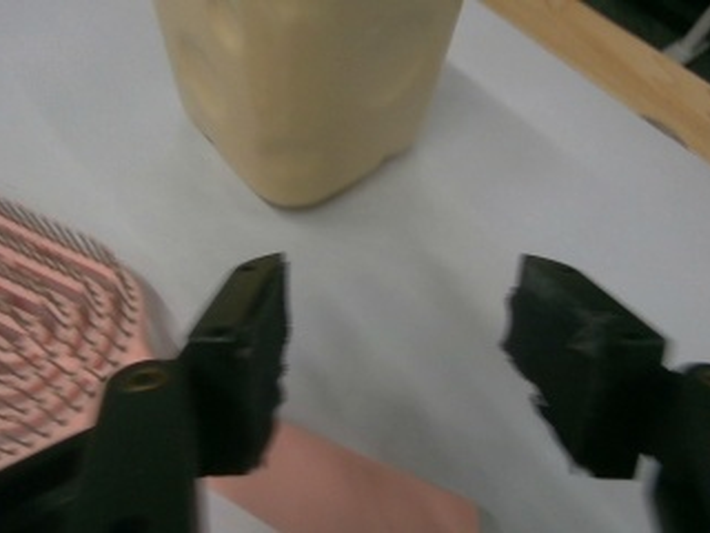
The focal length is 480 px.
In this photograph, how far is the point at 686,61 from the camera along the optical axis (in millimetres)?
1330

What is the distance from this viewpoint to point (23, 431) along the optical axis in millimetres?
131

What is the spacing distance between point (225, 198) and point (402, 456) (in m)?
0.116

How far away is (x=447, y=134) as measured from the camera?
22.4 centimetres

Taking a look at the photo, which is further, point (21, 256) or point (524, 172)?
point (524, 172)

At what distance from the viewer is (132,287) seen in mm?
160

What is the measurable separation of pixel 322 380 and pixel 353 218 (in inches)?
2.64

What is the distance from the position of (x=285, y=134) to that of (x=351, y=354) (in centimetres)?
7.6

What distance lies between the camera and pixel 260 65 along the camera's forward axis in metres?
0.130

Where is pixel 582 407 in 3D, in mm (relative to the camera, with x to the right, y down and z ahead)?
(35, 22, 75)

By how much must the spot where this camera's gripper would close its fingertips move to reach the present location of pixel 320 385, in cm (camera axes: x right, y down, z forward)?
(-1.9, 3.3, 4.7)

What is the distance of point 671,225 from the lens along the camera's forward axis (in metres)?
0.214

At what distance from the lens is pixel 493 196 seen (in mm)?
209

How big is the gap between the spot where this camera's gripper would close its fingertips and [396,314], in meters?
0.064

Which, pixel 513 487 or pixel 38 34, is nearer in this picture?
pixel 513 487

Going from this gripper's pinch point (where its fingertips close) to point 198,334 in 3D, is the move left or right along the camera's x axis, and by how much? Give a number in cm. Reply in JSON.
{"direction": "left", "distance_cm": 3.1}

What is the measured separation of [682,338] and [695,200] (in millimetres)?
77

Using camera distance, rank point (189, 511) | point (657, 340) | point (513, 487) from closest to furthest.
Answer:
point (189, 511) → point (657, 340) → point (513, 487)

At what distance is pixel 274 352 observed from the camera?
0.085 m

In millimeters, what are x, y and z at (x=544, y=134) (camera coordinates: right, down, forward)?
(92, -64, 233)

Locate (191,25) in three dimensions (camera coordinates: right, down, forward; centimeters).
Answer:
(-4.9, -7.2, 14.3)

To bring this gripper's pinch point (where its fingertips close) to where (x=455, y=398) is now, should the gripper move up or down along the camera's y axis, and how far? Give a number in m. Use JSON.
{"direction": "down", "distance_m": 0.038}

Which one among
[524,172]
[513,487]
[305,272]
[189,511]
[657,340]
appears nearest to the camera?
[189,511]

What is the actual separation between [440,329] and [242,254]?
0.078 meters

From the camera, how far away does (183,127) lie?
207 millimetres

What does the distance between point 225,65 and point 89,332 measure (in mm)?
89

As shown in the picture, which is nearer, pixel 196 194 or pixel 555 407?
pixel 555 407
